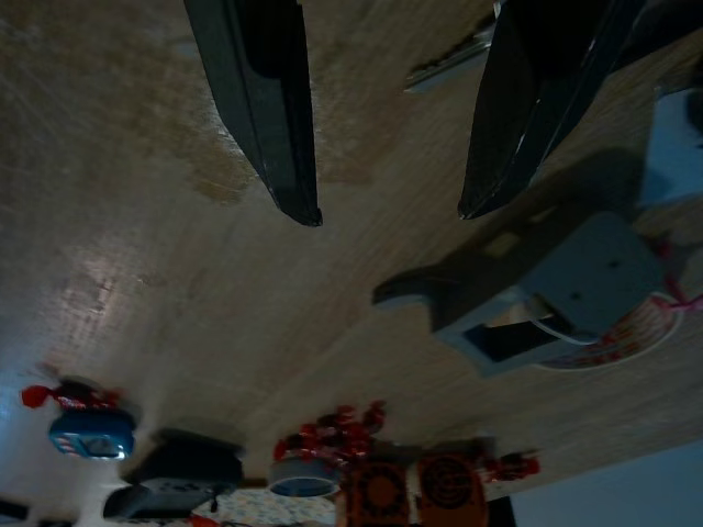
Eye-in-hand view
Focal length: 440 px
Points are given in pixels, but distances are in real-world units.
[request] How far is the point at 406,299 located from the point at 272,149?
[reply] about 184 mm
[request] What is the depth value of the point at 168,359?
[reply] about 329 mm
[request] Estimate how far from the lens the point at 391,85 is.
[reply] about 168 mm
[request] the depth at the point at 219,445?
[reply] about 483 mm
